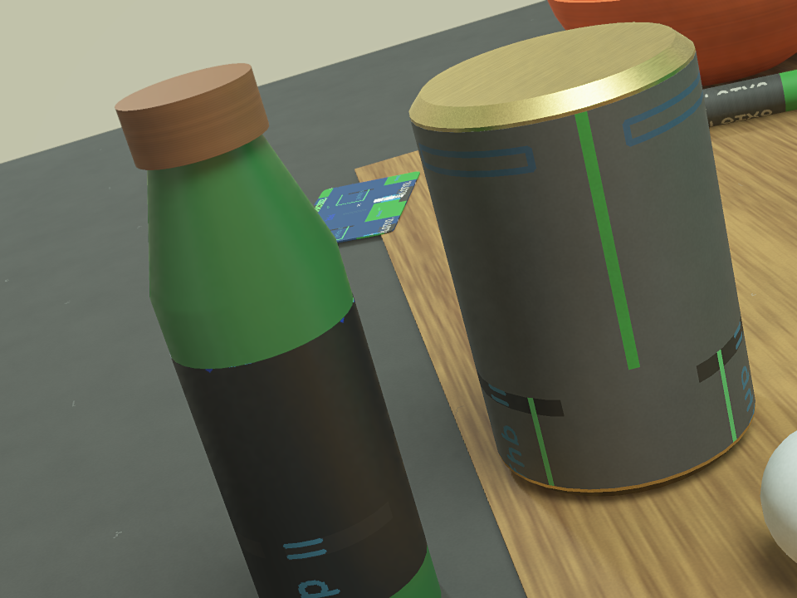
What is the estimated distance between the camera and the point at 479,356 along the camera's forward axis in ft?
1.091

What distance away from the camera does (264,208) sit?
10.17 inches

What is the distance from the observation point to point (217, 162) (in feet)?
0.836

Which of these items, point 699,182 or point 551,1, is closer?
point 699,182

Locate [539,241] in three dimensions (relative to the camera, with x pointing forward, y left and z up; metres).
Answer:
(0.297, -0.034, 0.014)

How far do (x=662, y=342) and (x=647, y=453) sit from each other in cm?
3.0

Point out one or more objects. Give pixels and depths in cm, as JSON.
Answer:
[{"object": "card", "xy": [365, 206], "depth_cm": 61.3}, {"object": "bottle", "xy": [271, 349], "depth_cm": 26.1}]

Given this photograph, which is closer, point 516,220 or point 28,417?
point 516,220

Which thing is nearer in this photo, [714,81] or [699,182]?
[699,182]

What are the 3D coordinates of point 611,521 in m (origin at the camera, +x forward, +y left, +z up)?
(0.317, -0.055, -0.057)

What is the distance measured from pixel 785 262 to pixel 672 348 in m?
0.142

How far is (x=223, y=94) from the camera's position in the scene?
0.250 metres

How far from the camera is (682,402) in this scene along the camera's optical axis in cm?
31.4

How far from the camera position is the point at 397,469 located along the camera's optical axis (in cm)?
29.0

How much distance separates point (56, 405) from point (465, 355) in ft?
0.561

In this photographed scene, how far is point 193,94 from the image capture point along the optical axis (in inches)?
9.83

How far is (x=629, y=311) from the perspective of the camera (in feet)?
0.989
